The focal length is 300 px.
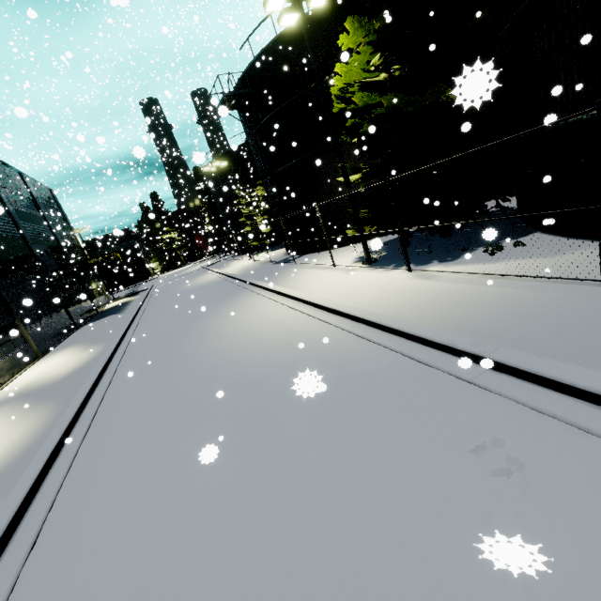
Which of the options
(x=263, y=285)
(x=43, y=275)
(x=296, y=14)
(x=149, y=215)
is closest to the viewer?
(x=149, y=215)

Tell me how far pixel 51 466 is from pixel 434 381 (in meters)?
7.64

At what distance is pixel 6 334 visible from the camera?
16.5 m

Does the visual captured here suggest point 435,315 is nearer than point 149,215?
Yes

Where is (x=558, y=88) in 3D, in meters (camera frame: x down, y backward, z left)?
(-4.21, -5.97, -5.12)

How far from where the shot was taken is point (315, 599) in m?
2.67

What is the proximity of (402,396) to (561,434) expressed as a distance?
1909 millimetres

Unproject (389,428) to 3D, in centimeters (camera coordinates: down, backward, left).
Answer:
(180, -423, -125)

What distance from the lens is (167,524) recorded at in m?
3.96

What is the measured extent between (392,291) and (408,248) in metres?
5.30

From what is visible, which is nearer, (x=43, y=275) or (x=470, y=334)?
(x=470, y=334)

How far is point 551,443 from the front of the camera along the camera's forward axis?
10.8 ft

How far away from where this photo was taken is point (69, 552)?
4051 millimetres

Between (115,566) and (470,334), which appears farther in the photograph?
(470,334)

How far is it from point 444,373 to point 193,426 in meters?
4.75

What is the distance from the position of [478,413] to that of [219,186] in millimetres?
40394

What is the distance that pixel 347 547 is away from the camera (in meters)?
2.98

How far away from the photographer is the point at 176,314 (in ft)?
58.2

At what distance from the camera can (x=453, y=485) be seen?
3.21 m

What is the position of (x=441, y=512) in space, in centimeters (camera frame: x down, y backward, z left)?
(212, -300, -141)

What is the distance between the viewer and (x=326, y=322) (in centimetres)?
867

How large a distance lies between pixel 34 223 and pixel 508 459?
3650 cm

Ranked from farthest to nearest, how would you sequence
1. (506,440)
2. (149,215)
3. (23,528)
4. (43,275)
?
(43,275)
(149,215)
(23,528)
(506,440)
